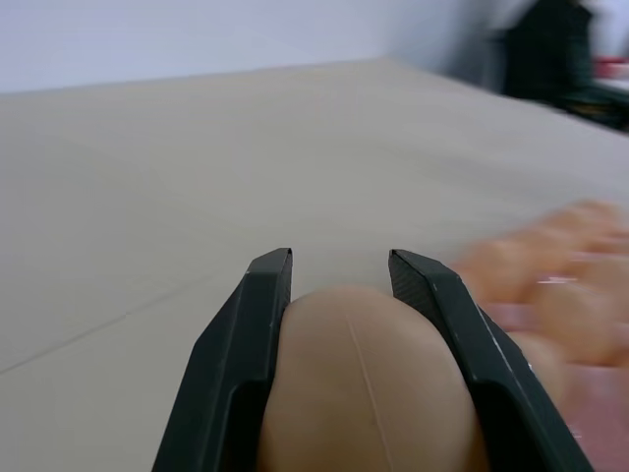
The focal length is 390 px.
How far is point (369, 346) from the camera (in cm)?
6.2
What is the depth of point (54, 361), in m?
0.186
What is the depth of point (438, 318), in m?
0.070
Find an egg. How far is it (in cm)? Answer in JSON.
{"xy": [370, 395], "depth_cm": 5.7}
